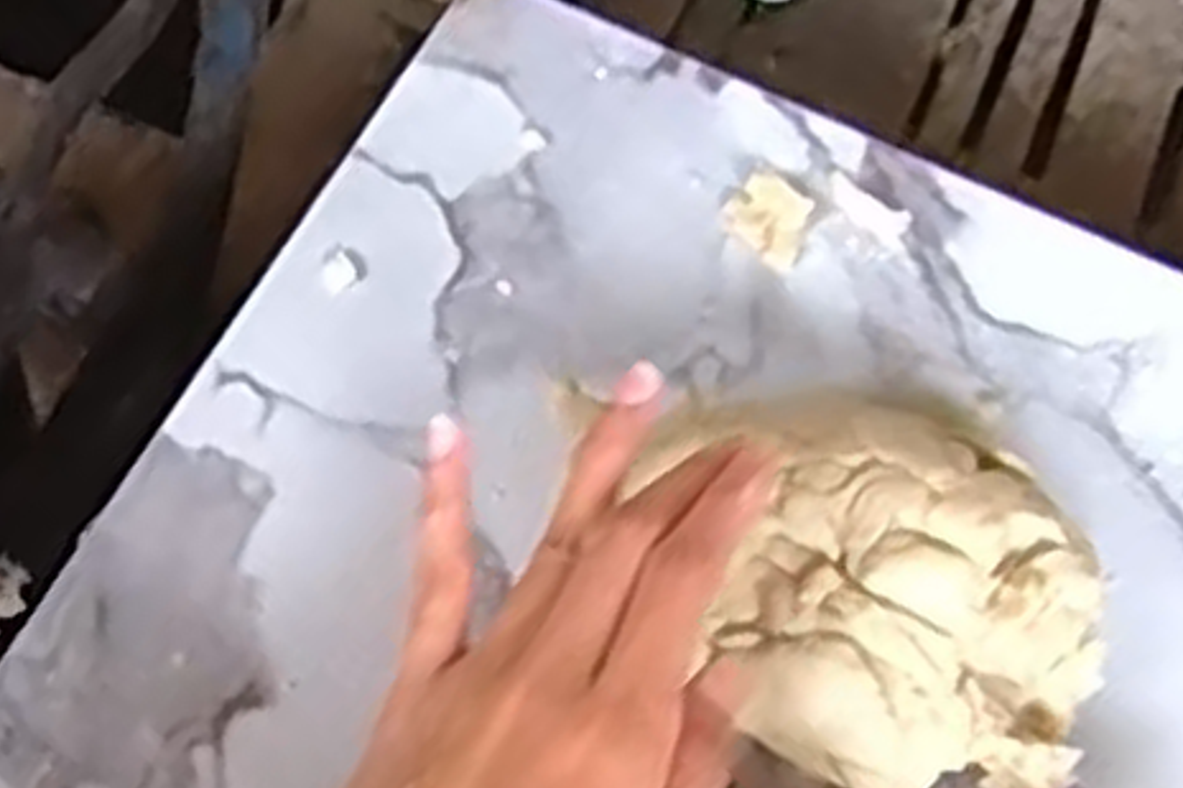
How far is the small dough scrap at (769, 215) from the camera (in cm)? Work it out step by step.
Opposite edges: (732, 192), (805, 248)
Physical span ≈ 2.8 cm
Apparent span = sqrt((805 - 732)^2 + (248 - 192)^2) = 92 px
Focal length ≈ 1700 px
Depth = focal length * physical span / apparent span = 1700 * 2.8 / 92 = 51.7 cm
